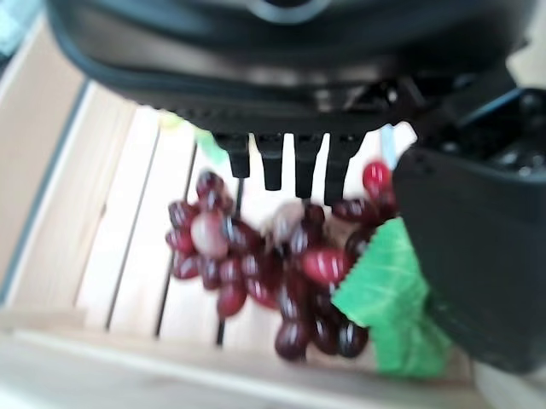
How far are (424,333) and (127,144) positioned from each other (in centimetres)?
38.8

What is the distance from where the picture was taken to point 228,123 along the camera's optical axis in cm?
7.5

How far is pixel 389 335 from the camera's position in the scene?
13.4 centimetres

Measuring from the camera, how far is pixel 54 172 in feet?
0.950

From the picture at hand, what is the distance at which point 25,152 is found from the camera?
27.0 centimetres

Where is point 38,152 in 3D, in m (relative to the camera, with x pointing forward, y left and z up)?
(0.281, 0.272, 0.064)

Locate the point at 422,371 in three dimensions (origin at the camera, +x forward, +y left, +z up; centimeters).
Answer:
(13.5, -7.0, -8.4)

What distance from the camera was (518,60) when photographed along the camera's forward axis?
13.8 centimetres

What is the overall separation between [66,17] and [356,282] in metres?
0.139

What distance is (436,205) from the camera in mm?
64

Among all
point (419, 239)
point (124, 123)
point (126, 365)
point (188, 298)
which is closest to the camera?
point (419, 239)

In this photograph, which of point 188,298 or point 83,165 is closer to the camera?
point 188,298

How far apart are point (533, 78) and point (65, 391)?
272mm

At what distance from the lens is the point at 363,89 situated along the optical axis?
0.057m

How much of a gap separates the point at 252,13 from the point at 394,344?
0.150 m

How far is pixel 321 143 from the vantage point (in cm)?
10.9

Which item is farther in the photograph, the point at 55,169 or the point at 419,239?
the point at 55,169

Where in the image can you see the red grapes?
(281, 281)
